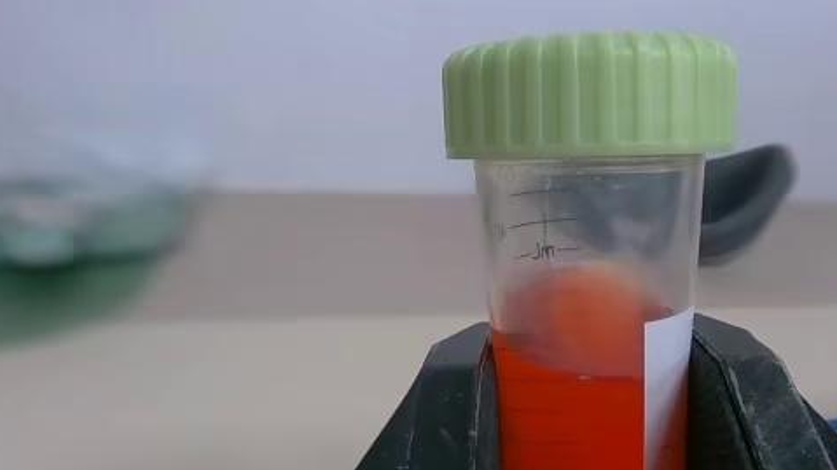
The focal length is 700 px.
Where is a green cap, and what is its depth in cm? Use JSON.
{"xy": [577, 95], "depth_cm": 6.7}
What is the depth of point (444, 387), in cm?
7.8
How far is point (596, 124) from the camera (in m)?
0.067
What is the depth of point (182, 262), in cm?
42.0
